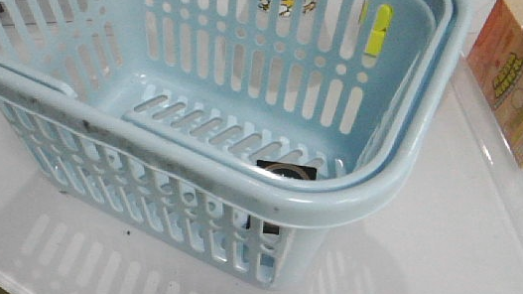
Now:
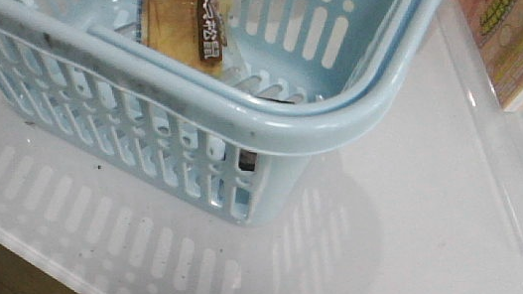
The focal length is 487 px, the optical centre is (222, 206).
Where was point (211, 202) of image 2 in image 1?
[237, 266]
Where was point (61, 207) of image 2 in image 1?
[91, 272]
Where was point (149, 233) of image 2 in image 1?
out of view
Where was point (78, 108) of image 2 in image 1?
[110, 180]
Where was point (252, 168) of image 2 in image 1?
[276, 232]
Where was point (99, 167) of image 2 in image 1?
[129, 233]
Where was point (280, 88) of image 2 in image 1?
[300, 153]
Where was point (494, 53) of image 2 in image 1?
[509, 115]
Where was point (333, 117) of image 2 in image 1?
[353, 192]
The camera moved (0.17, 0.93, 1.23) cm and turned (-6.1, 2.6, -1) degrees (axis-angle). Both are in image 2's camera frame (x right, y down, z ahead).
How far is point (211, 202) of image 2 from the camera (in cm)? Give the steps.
Same point in image 1: (237, 266)
Lens distortion: small
Corrected for the turn = (237, 266) rotated by (6.1, -2.6, 1) degrees = (214, 214)
Parallax in y = 214 - 202 = 12 px
Pixels from centre = 214 - 206 = 8 px
Depth = (focal length * move down - pixels from centre * move ahead) / parallax = (487 * 0.93 - 8 * 1.23) / 12 = (452.91 - 9.84) / 12 = 443.07 / 12 = 36.9 cm
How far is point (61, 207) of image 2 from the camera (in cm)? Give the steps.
Same point in image 1: (91, 272)
Lens distortion: small
Corrected for the turn = (91, 272) rotated by (6.1, -2.6, 1) degrees = (68, 218)
Parallax in y = 218 - 207 = 11 px
Pixels from centre = 218 - 206 = 12 px
Depth = (focal length * move down - pixels from centre * move ahead) / parallax = (487 * 0.93 - 12 * 1.23) / 11 = (452.91 - 14.76) / 11 = 438.15 / 11 = 39.8 cm
